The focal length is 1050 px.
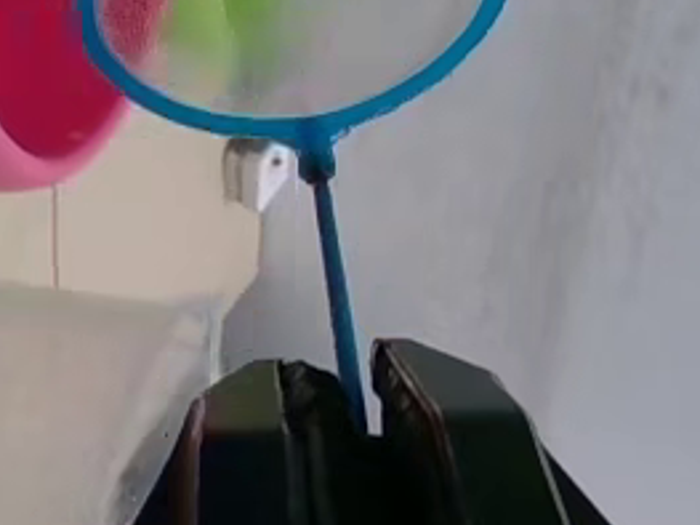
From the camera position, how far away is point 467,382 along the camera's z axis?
0.081m

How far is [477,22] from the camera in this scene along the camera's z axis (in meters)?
0.177

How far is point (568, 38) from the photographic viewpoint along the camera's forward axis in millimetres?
704

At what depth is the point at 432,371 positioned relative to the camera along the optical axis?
8.4 cm

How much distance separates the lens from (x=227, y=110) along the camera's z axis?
6.42 inches

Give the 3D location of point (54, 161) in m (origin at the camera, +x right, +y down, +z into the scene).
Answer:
(-0.058, -0.020, 0.201)

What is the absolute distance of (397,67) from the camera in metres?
0.169

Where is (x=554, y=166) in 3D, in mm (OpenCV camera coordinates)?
(140, -66, 741)

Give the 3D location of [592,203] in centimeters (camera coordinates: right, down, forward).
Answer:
(16.8, -4.0, 75.0)

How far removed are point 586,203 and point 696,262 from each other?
84 millimetres

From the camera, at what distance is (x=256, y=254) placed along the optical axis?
71.7 cm

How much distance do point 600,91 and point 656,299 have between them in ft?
0.504

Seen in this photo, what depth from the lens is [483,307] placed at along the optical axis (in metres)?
0.785

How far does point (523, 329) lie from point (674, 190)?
0.481ft

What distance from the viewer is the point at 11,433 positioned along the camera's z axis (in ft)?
0.647
